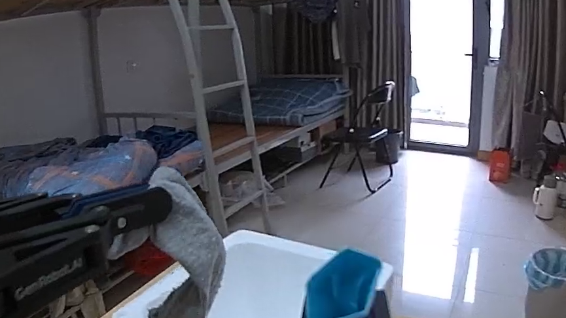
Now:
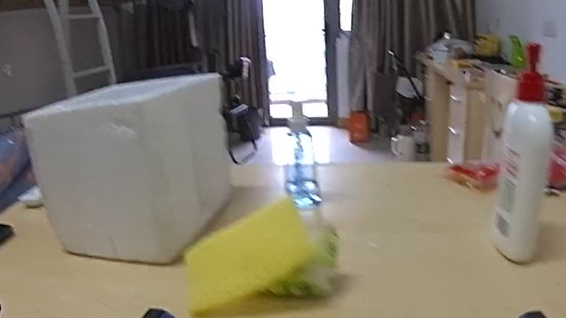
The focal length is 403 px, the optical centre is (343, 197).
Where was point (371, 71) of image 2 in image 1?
[518, 107]
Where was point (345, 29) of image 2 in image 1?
[494, 56]
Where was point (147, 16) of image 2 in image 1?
[287, 19]
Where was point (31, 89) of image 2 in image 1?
[158, 88]
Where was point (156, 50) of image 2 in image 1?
[295, 56]
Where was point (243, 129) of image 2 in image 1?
[380, 151]
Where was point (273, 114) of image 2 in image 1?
[413, 135]
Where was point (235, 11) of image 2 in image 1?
[380, 25]
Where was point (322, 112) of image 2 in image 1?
[463, 141]
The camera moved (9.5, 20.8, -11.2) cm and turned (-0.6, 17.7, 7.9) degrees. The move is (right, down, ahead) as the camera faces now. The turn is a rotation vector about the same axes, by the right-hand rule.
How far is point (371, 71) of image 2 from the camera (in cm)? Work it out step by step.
Same point in image 1: (518, 107)
Lens distortion: too large to triangulate
Estimated depth ≈ 349.6 cm
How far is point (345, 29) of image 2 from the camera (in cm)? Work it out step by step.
Same point in image 1: (494, 56)
Lens distortion: too large to triangulate
Estimated depth ≈ 360.7 cm
